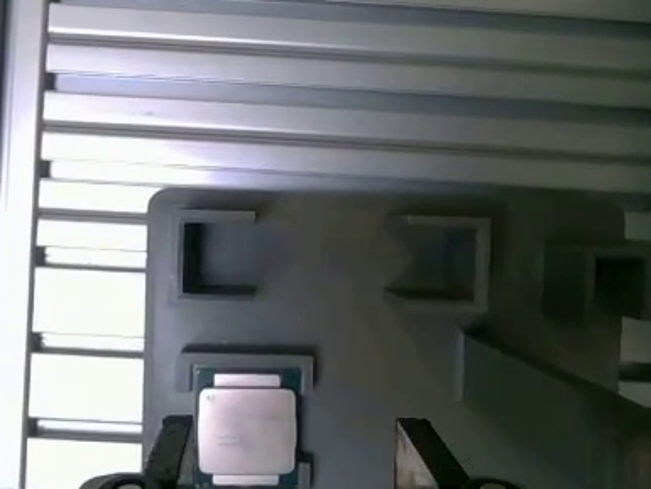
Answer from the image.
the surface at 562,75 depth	321 millimeters.
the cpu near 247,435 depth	286 millimeters.
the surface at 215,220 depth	258 millimeters.
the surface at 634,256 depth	283 millimeters.
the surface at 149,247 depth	293 millimeters.
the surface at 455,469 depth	131 millimeters.
